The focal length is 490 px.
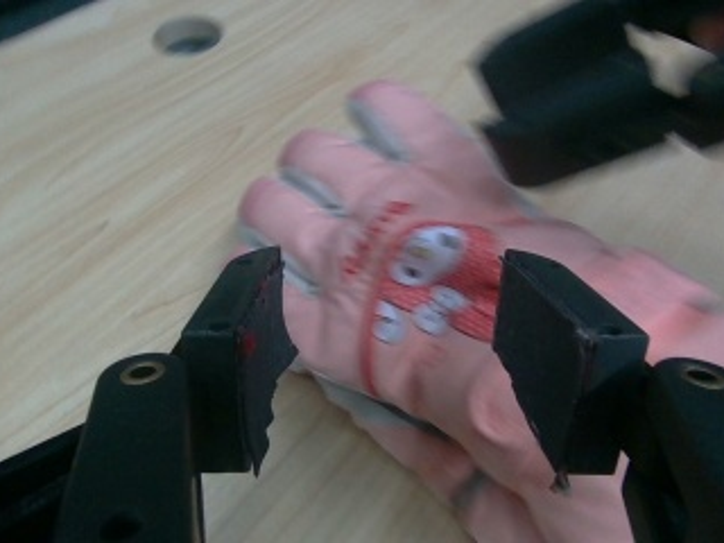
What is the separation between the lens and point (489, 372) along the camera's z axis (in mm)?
138

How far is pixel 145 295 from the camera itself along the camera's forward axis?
9.20 inches

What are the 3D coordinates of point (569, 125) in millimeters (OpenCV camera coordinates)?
(48, -34, 115)

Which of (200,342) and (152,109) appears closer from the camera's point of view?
(200,342)

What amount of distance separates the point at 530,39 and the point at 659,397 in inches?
4.20

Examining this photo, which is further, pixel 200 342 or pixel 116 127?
pixel 116 127

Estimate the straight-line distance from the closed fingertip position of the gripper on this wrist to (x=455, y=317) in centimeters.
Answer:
4.1

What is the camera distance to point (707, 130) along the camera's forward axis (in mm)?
104

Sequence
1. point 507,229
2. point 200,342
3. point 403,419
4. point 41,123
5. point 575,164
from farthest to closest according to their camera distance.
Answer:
point 41,123
point 403,419
point 507,229
point 575,164
point 200,342

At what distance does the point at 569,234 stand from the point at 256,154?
19.1 cm

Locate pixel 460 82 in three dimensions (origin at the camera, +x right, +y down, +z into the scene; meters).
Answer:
(0.066, -0.128, 0.335)

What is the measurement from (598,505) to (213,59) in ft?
1.11

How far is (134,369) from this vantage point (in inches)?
2.81

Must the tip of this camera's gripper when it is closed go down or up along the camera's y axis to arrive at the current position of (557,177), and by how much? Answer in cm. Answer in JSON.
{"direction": "up", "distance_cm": 3.2}

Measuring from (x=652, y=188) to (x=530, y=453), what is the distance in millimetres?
223

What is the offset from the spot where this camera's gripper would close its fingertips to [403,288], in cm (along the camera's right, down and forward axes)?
(0.7, -0.2, 3.9)

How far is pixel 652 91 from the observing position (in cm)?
10.6

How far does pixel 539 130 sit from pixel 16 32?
1702mm

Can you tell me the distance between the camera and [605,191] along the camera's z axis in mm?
286

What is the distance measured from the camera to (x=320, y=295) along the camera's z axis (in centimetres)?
16.5

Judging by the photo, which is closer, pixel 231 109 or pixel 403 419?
pixel 403 419

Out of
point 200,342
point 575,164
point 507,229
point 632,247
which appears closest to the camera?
point 200,342

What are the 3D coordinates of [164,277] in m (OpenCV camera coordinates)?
(-0.098, 0.003, 0.240)

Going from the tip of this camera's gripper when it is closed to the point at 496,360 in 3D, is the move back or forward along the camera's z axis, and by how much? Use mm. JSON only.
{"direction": "forward", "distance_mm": 26}

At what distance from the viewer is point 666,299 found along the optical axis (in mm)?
144

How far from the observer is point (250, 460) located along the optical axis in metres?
0.08

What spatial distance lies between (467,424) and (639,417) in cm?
7.3
